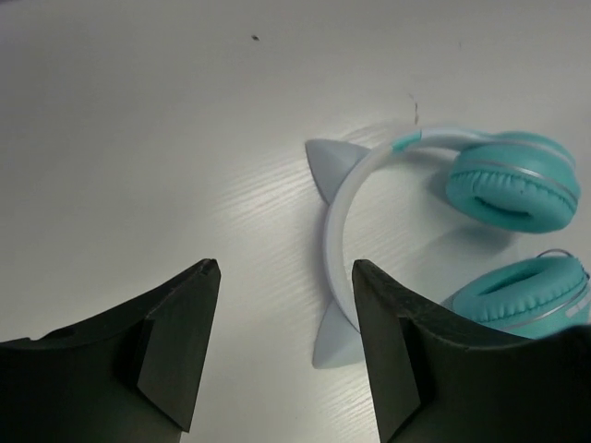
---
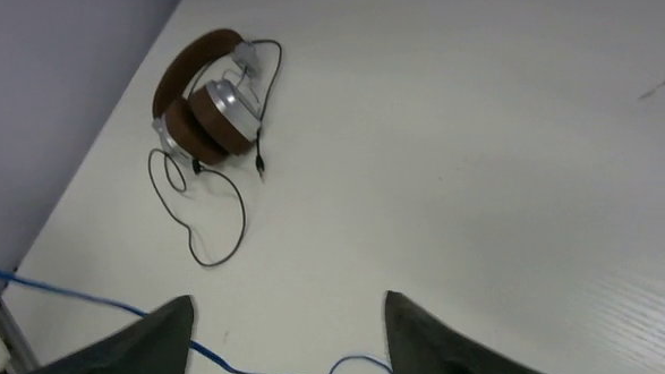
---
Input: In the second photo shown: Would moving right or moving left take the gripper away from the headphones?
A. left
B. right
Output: B. right
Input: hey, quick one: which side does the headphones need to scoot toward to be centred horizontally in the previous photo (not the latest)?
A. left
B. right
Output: A. left
